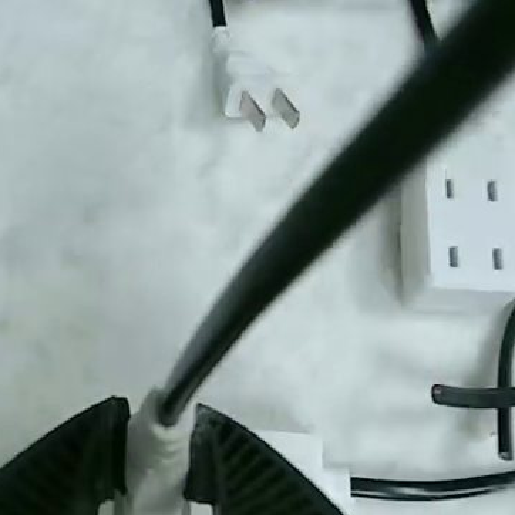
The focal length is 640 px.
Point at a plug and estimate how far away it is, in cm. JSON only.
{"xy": [251, 96], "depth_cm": 22.0}
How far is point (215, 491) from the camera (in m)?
0.112
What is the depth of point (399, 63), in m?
0.232
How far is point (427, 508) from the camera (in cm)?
17.7
